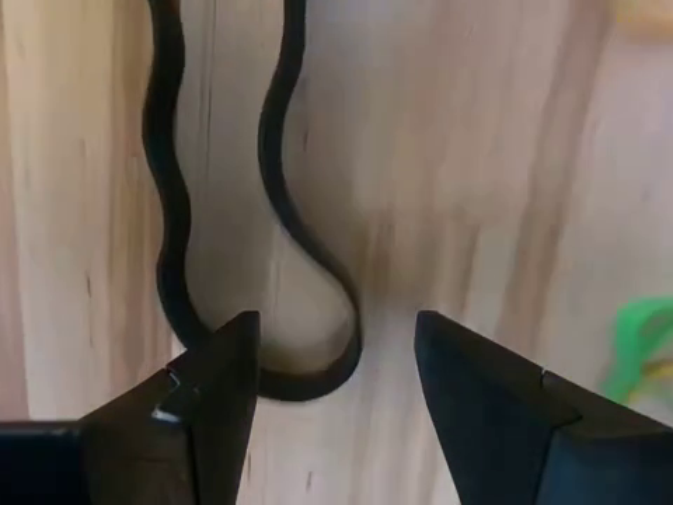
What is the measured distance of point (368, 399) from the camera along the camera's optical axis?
13.2cm

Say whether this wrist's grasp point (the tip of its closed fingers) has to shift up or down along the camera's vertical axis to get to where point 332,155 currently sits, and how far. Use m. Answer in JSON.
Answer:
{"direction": "up", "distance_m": 0.044}

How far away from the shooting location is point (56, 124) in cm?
11.1

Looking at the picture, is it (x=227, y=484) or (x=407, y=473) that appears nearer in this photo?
(x=227, y=484)

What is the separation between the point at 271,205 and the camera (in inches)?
4.59

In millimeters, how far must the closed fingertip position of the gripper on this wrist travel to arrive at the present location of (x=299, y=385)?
28

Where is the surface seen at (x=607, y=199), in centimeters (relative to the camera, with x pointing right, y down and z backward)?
(6.7, -1.3, -11.7)

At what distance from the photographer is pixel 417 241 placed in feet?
0.392

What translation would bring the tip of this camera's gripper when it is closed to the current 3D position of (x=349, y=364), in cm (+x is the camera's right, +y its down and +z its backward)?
(0.1, 1.1, -1.7)

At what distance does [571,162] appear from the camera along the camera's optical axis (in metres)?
0.114

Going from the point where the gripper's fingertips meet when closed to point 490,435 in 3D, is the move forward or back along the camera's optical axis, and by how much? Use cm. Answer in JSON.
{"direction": "back", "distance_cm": 3.4}

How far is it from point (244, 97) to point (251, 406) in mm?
72

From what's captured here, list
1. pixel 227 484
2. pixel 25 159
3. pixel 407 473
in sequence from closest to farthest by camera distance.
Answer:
pixel 227 484, pixel 25 159, pixel 407 473

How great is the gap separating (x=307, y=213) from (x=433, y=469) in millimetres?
86

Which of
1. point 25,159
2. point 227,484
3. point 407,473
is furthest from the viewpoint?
point 407,473

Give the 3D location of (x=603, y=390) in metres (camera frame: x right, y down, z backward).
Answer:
(0.074, 0.039, -0.130)

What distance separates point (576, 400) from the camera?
6.7 cm

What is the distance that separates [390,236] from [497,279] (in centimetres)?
3.1

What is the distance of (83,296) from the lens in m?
0.123

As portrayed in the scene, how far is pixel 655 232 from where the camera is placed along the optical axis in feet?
0.389

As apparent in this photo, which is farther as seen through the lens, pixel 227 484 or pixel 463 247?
pixel 463 247

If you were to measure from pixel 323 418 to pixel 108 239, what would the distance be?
8.0cm

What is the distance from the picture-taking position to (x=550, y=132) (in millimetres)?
112

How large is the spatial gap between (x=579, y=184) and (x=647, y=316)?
0.135 ft

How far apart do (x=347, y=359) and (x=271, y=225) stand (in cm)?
4.3

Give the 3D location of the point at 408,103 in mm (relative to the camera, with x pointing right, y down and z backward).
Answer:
(17, -36, -111)
